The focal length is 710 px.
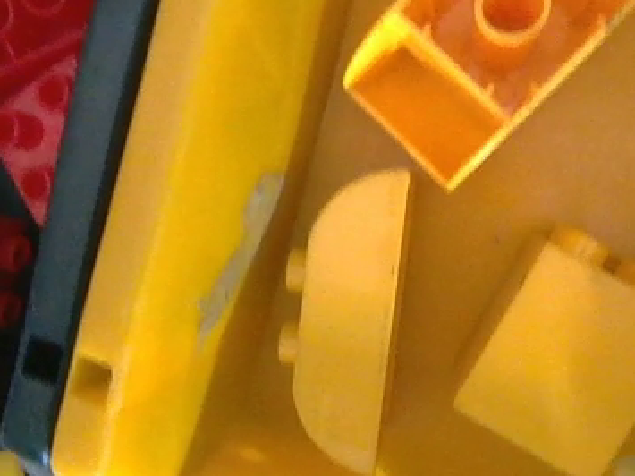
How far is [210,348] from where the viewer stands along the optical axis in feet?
0.46

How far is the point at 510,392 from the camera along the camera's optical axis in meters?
0.14

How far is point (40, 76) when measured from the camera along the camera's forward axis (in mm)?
173

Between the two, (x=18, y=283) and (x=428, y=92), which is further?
(x=18, y=283)

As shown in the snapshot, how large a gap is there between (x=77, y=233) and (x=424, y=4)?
74mm

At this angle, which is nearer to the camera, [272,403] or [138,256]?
[138,256]

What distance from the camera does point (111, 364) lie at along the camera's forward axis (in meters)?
0.11

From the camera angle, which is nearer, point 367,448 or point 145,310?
point 145,310

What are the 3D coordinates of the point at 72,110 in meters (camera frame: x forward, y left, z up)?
(0.109, 0.038, 0.020)

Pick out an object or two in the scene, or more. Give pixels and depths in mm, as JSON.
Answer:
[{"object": "black bin", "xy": [106, 147], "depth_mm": 107}, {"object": "yellow bin", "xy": [186, 165], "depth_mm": 106}]

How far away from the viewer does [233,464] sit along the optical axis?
16.0 centimetres

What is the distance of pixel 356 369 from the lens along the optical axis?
14.5 cm

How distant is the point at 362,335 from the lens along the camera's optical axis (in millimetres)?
144

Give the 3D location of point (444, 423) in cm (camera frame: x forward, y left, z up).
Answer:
(17.4, -3.1, -4.6)

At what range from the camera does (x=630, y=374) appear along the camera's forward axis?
13.5 centimetres

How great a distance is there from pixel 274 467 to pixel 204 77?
0.323 ft

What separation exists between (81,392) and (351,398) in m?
0.06

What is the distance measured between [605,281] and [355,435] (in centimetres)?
5.9
